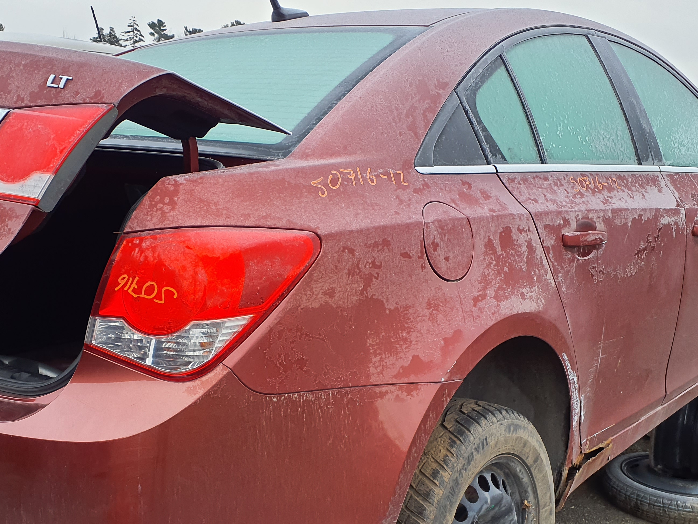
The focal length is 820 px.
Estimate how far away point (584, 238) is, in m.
1.896
